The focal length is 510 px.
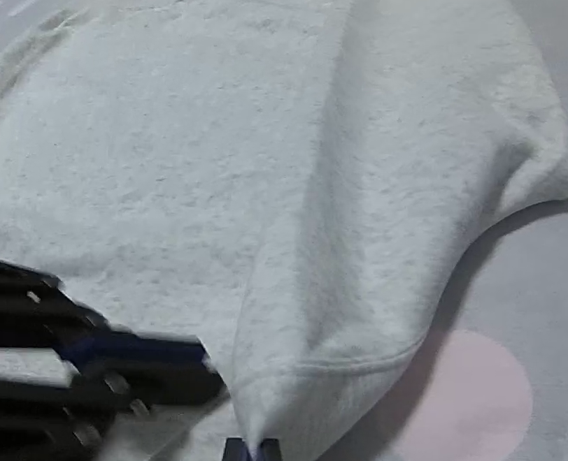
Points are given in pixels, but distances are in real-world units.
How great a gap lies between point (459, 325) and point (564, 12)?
369 millimetres

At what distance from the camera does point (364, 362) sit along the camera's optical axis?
15.8 centimetres

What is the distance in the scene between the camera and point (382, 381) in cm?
16.2

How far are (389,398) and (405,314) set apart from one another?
0.05 m

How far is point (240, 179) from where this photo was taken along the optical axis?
31.3cm

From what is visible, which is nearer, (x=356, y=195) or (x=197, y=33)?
(x=356, y=195)

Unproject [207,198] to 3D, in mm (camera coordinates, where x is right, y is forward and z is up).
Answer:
(-45, 308, 20)

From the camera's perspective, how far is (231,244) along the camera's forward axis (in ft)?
0.92

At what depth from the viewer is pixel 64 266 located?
292 millimetres

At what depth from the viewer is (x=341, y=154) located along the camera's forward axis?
26.8 centimetres

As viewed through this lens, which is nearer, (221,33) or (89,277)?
(89,277)

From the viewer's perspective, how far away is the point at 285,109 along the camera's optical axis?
1.159 feet

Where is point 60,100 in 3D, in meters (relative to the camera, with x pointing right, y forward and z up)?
(-0.199, 0.440, 0.126)

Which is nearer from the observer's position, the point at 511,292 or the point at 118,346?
the point at 118,346

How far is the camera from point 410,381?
0.22 metres

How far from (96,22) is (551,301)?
1.787 ft

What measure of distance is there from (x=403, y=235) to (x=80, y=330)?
14.1 cm

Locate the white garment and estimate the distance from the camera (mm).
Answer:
(263, 150), 327 mm
